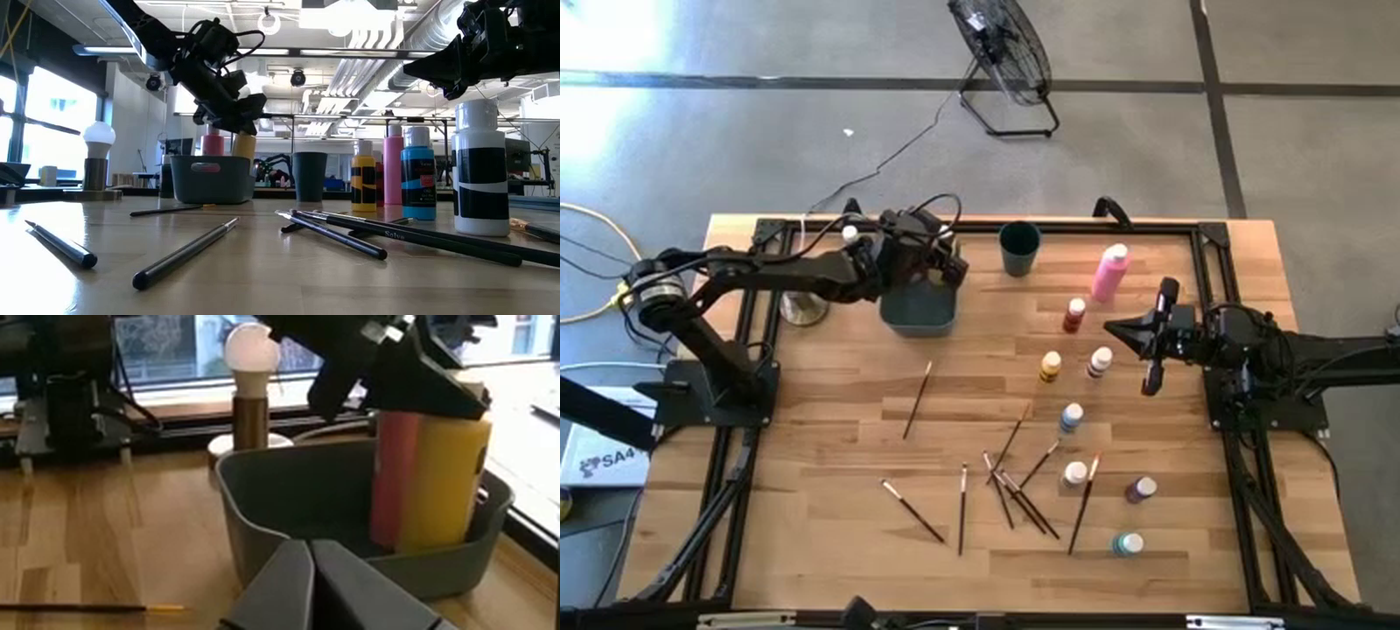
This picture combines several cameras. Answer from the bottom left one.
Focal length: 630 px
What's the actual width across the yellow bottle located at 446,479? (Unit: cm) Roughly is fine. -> Approximately 8 cm
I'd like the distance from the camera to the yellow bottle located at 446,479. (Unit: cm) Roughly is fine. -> Approximately 43 cm
